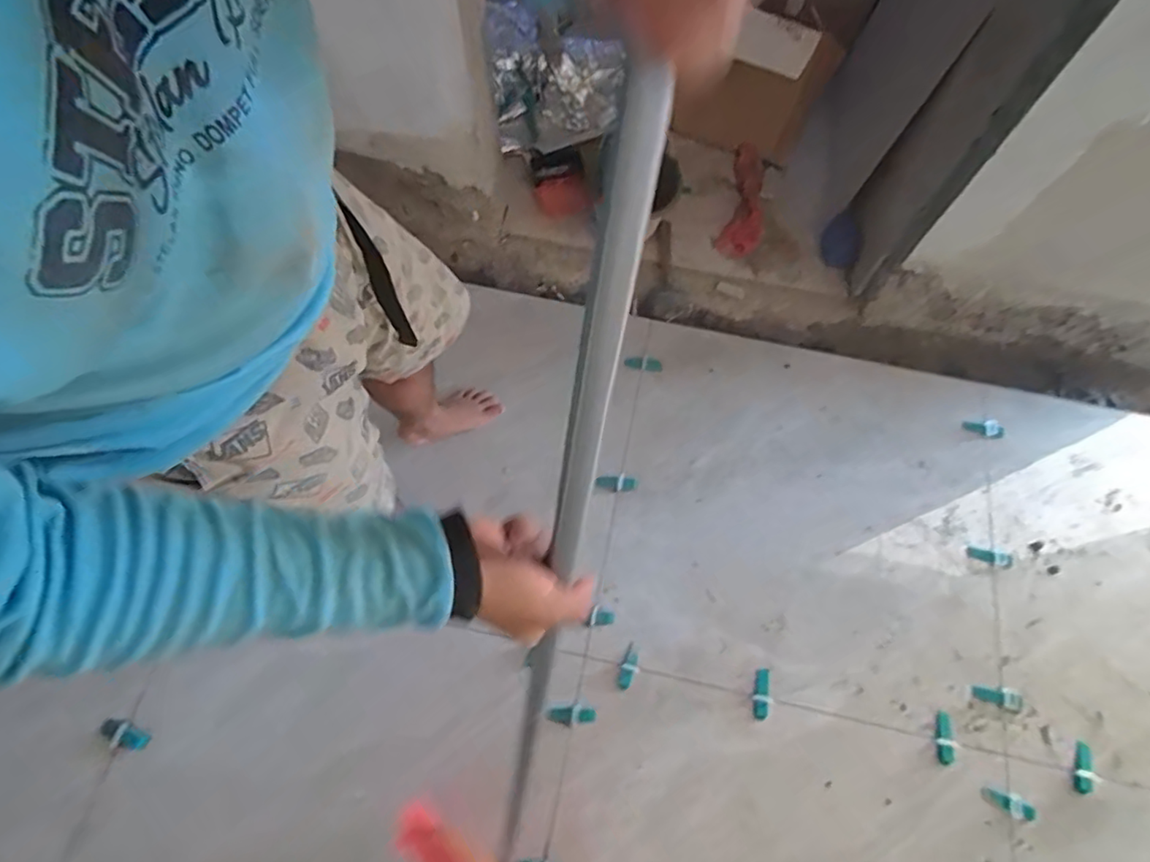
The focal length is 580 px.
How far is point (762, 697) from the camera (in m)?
1.081
